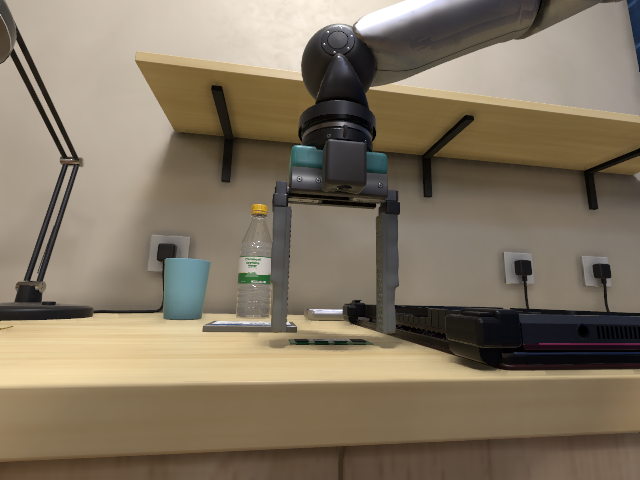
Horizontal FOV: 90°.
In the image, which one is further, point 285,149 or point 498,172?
point 498,172

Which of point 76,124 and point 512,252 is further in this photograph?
point 512,252

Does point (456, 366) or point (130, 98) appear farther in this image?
point (130, 98)

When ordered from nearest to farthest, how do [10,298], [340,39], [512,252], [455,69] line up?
[340,39] → [10,298] → [512,252] → [455,69]

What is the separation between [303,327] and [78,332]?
23.9 centimetres

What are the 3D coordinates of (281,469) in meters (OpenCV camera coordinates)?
(-0.020, 0.119, 0.166)

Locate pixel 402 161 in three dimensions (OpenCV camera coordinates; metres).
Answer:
(0.223, -0.212, 0.863)

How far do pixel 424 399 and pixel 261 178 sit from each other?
708 millimetres

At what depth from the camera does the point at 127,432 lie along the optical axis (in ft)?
0.434

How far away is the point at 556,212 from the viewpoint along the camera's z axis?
0.911 meters

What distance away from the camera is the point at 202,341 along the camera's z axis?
0.265 metres

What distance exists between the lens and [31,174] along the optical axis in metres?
0.714

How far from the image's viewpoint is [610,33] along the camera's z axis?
107.0cm

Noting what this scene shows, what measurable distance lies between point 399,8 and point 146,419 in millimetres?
339

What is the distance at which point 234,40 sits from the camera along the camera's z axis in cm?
85.0

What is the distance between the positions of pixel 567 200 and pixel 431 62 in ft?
2.881

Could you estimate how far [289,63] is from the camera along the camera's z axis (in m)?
0.863

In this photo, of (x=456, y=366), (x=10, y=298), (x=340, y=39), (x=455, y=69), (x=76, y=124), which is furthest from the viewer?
(x=455, y=69)

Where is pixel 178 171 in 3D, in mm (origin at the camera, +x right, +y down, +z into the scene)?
(-339, -164, 765)

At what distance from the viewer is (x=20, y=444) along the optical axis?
4.96 inches

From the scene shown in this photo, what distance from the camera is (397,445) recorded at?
0.177 metres

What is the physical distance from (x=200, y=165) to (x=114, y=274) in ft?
1.024

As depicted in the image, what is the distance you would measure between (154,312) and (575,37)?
1478 millimetres
